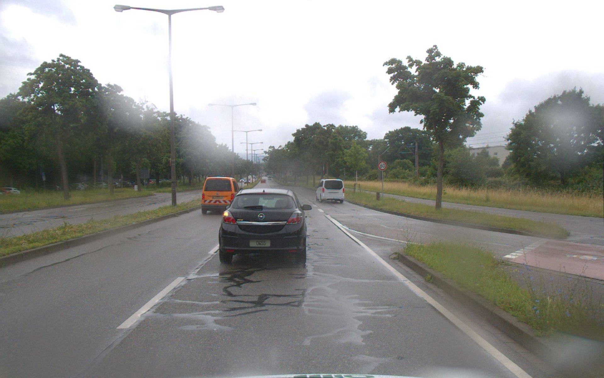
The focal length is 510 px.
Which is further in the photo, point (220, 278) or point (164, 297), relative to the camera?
point (220, 278)

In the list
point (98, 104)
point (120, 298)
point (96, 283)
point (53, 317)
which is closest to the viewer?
point (53, 317)

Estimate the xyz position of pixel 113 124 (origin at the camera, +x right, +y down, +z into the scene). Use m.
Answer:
(-21.51, -6.46, 56.34)

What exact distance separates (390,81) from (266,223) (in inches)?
796

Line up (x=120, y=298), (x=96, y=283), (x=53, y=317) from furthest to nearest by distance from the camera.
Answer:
(x=96, y=283) > (x=120, y=298) > (x=53, y=317)

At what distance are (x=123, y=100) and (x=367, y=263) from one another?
49832 mm

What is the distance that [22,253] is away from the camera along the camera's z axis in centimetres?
987

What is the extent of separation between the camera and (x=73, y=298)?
22.2ft

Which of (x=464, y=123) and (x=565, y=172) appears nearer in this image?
(x=464, y=123)

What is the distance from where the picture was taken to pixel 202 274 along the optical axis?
28.4 ft

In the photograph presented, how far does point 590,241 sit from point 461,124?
10.3m

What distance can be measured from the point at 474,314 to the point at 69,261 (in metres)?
7.57

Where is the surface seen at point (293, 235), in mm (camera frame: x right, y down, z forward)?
(-239, 826, 8900)

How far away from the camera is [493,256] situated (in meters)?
10.0

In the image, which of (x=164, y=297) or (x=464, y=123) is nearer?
(x=164, y=297)

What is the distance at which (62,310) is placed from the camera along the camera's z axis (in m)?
6.13

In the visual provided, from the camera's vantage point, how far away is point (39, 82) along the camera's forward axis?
134ft

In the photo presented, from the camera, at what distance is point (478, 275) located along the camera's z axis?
7.28 metres

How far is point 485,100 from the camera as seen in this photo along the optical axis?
84.0 feet

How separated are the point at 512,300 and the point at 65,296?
5.79 metres

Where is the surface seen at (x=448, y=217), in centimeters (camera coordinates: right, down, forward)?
(649, 137, 2325)

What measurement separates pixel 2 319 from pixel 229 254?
3.71 metres

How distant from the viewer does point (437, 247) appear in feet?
35.0
